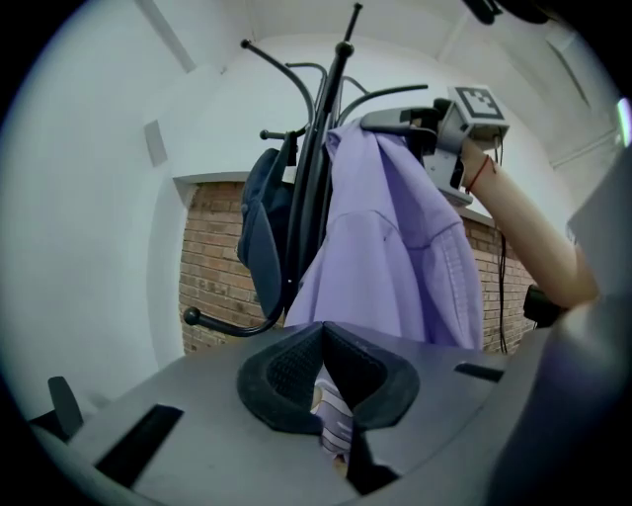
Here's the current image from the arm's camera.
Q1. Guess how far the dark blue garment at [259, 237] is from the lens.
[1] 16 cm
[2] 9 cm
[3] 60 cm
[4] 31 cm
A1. [1]

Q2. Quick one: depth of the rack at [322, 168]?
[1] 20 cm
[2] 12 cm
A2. [1]

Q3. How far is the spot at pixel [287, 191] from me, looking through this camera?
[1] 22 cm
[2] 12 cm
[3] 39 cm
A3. [1]

